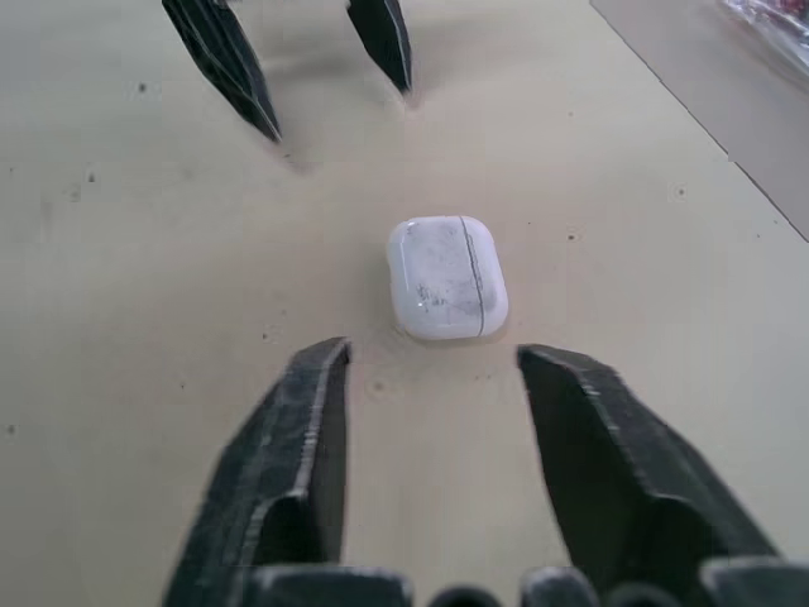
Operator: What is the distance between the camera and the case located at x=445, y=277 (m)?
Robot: 0.194 meters
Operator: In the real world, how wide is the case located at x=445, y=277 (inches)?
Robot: 1.8 inches
